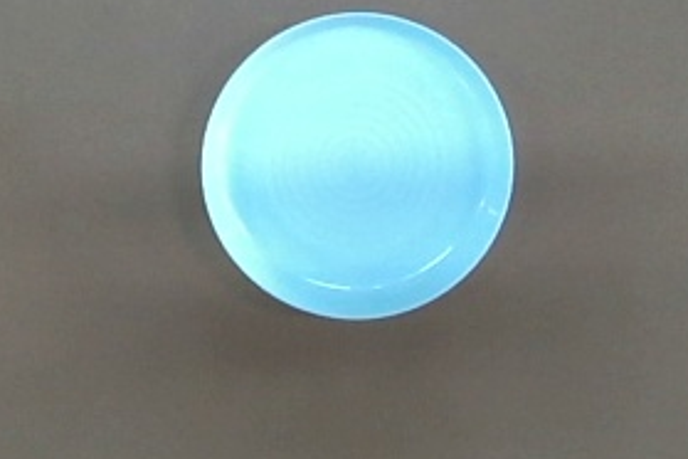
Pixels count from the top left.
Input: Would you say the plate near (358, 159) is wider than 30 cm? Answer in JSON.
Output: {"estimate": false}
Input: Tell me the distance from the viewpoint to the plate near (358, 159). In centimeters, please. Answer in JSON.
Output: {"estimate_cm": 58.1}
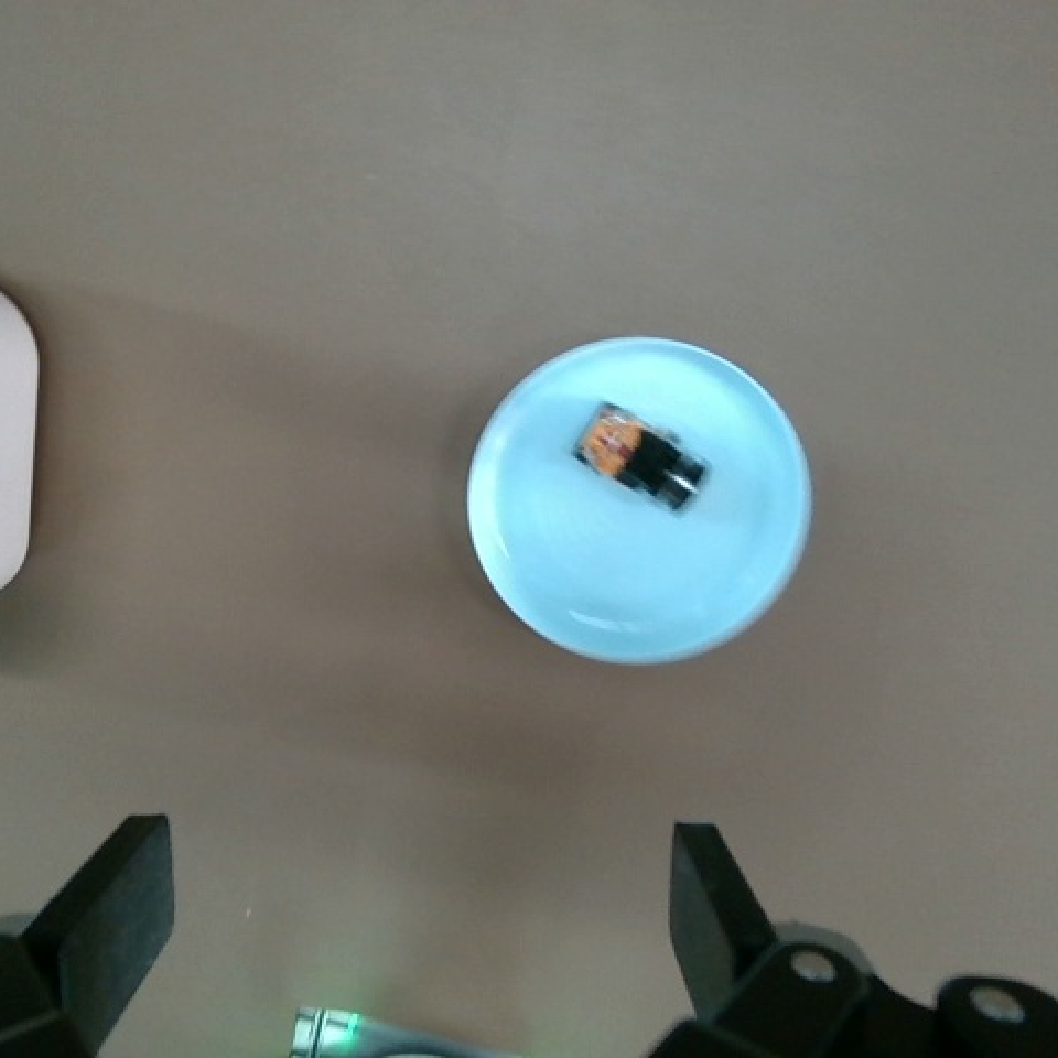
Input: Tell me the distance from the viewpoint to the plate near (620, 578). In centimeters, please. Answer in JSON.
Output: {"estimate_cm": 50.3}
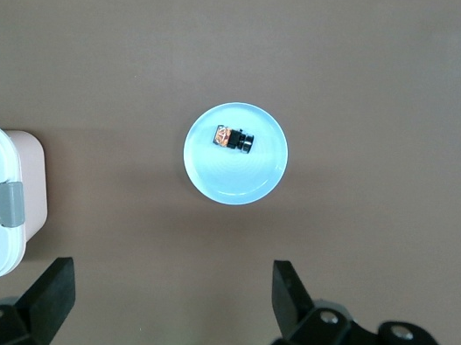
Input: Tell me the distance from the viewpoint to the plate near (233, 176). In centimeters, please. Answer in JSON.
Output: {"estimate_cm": 62.7}
